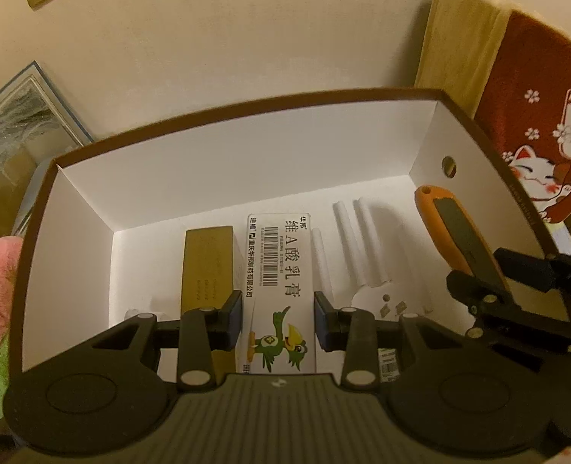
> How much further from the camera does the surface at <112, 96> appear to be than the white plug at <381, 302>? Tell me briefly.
Just about 10.9 centimeters.
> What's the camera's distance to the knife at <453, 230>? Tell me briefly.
Looks like 15.6 centimeters.
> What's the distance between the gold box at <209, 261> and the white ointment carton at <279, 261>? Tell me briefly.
5.6 centimeters or so.
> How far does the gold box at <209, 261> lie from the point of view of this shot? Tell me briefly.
Maybe 18.2 centimeters.
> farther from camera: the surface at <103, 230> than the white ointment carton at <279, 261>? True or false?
true
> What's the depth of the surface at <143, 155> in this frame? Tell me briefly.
19.1 centimeters or so.
